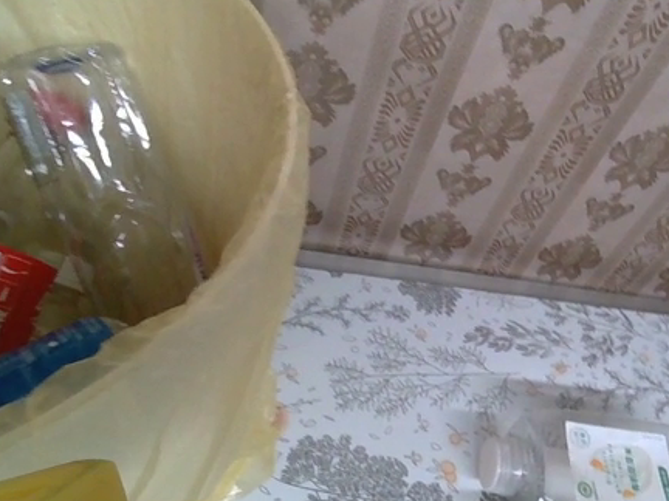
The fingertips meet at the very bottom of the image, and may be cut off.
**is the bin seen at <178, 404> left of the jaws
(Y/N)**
Y

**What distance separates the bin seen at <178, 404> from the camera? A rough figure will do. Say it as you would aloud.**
One hundred fifty millimetres

